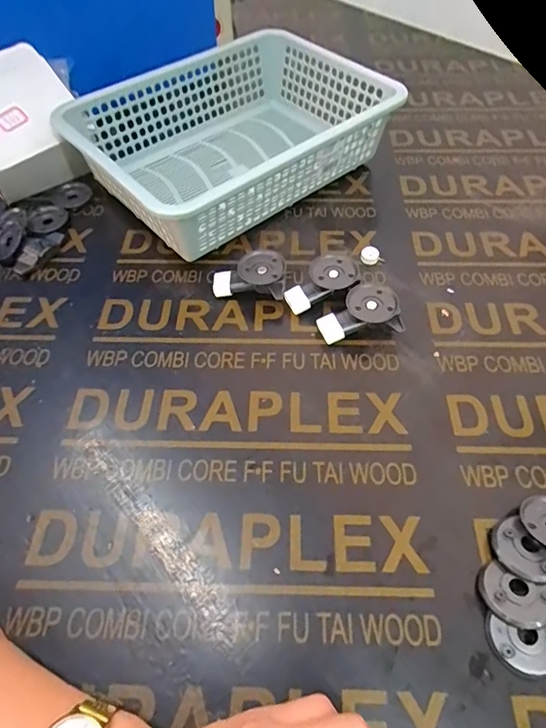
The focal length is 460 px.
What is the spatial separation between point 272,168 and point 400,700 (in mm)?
406

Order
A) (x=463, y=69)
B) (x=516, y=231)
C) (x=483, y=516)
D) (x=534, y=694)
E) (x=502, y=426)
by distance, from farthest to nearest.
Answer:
(x=463, y=69)
(x=516, y=231)
(x=502, y=426)
(x=483, y=516)
(x=534, y=694)

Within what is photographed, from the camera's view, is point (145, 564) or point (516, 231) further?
point (516, 231)

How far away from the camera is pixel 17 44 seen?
46.8cm

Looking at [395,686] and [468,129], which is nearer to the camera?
[395,686]

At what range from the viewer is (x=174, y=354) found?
392 millimetres

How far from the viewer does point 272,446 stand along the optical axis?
1.140 feet

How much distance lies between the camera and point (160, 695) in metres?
0.261

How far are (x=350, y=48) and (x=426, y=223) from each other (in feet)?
1.354

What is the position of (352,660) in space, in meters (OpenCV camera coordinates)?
(0.046, 0.174, 0.269)

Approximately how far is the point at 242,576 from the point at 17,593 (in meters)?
0.141

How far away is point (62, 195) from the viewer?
50.4 centimetres

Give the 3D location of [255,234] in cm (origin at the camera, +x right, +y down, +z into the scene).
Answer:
(-1.8, -13.5, 47.5)

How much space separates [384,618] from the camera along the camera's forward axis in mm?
281

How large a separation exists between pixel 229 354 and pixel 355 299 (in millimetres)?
118

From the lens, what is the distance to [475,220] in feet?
1.595

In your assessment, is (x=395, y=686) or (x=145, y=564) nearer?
(x=395, y=686)

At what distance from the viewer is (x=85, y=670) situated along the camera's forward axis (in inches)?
10.55

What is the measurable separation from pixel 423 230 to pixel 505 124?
0.240 meters

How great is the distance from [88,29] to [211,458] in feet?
1.681

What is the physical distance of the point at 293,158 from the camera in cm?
42.9

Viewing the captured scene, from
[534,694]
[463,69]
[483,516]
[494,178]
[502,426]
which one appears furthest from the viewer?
[463,69]

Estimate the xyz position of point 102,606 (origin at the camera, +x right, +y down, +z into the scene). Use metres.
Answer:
(-0.106, 0.151, 0.285)
